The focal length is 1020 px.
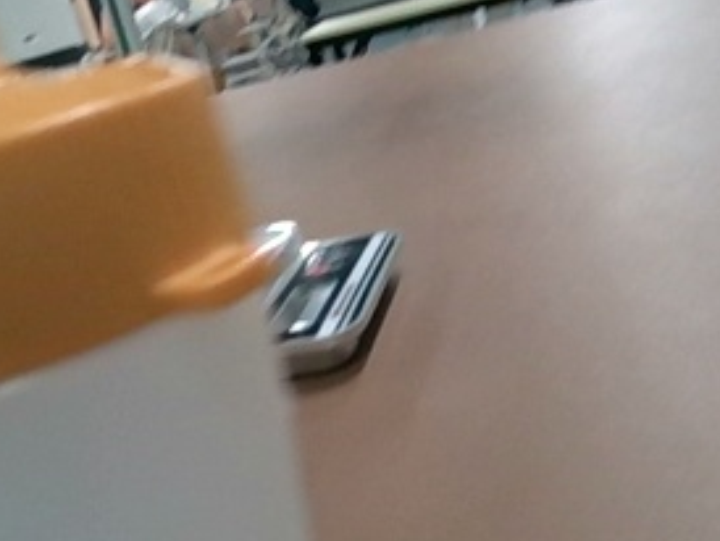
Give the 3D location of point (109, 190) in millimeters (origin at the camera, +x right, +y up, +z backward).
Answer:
(-19, 6, -77)

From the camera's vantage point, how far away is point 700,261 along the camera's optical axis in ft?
1.50

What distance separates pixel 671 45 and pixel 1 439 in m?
1.01

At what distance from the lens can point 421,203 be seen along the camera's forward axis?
669 mm

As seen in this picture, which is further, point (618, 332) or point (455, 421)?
point (618, 332)

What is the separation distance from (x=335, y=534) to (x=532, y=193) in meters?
0.36

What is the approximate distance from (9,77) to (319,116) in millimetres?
1054

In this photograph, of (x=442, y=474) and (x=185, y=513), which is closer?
(x=185, y=513)

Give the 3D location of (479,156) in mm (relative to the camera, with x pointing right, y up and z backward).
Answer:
(86, 84, -753)

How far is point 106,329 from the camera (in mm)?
77

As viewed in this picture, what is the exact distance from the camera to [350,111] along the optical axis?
111.3cm

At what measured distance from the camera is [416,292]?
50.8cm

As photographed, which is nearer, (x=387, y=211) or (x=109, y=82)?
(x=109, y=82)

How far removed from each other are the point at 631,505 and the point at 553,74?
775mm

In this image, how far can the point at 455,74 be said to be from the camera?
118.0 centimetres

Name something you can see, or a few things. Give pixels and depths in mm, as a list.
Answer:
- bottle [59, 505]: 78 mm

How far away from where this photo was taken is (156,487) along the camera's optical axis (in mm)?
83

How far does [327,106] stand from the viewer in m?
1.21
